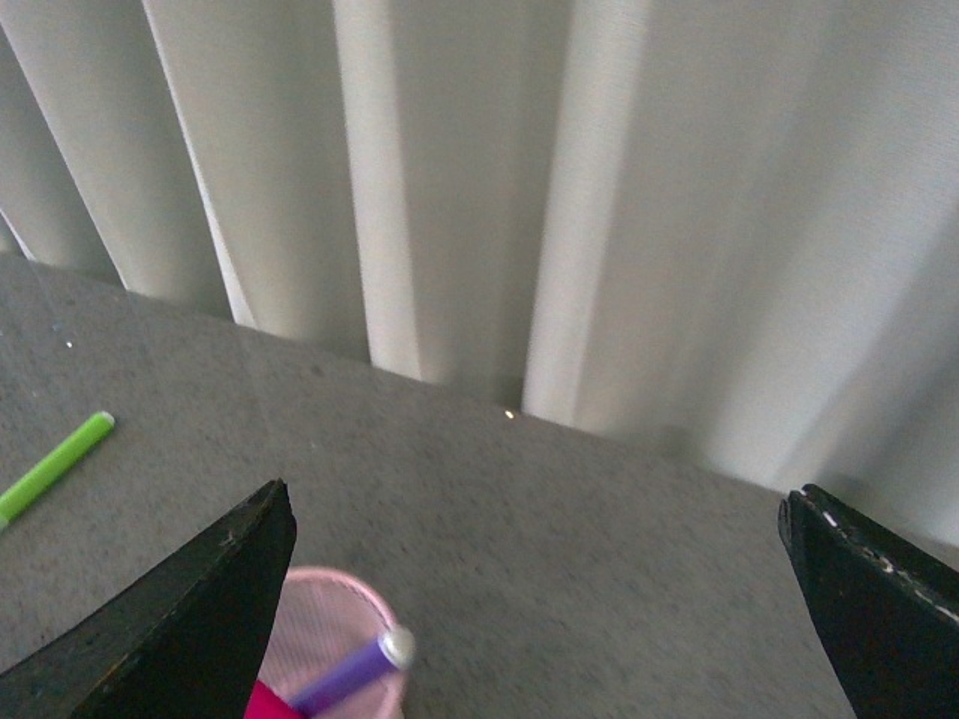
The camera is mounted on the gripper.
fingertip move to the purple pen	Left by 4.4 centimetres, down by 15.1 centimetres, forward by 7.4 centimetres
